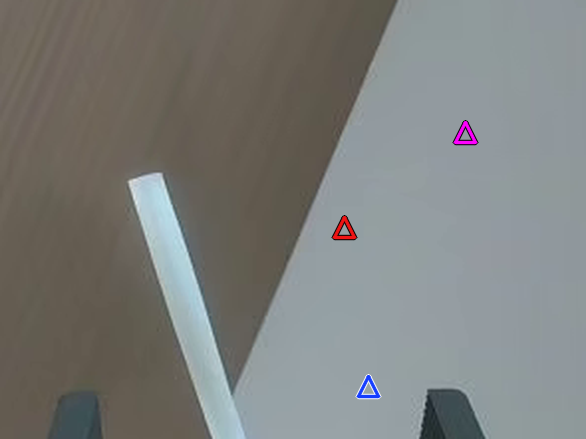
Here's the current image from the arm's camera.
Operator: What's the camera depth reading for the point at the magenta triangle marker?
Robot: ~813mm.
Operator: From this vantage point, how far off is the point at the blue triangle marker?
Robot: ~809mm.
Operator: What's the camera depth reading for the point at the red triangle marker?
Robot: ~843mm.
